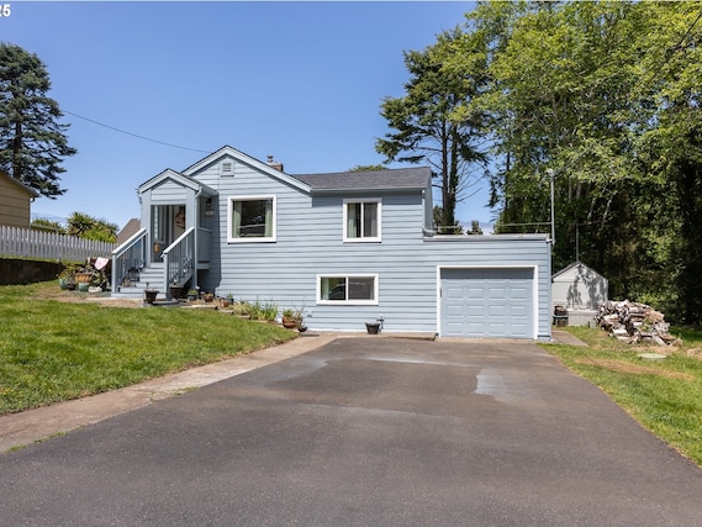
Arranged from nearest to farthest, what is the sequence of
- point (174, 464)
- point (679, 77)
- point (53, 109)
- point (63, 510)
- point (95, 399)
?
point (63, 510) < point (174, 464) < point (95, 399) < point (679, 77) < point (53, 109)

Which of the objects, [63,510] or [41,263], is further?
[41,263]

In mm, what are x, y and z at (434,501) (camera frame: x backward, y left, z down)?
(-3335, -603, 1714)

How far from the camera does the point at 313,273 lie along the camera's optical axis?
56.1ft

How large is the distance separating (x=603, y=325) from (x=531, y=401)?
12760 mm

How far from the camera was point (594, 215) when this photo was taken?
2443cm

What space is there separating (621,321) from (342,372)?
39.4 feet

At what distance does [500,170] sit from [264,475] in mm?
28965

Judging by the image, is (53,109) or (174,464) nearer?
(174,464)

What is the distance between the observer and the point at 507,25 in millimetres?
26891

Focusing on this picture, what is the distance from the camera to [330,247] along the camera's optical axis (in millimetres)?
17077

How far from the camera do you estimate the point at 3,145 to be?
133 feet

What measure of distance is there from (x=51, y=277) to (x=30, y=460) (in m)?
16.0

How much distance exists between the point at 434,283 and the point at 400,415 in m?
10.9

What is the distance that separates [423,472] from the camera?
3885mm

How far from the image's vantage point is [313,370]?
8600mm

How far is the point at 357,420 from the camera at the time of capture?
5.37 metres

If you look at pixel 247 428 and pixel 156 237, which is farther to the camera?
pixel 156 237

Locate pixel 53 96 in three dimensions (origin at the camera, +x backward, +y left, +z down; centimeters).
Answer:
(-4225, 2714, -1519)

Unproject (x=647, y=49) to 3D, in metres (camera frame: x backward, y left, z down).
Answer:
(-20.33, -12.98, -9.35)

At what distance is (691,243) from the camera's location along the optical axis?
21.7 meters

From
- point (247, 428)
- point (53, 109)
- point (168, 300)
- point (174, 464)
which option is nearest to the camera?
point (174, 464)

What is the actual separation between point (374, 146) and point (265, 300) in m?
19.3
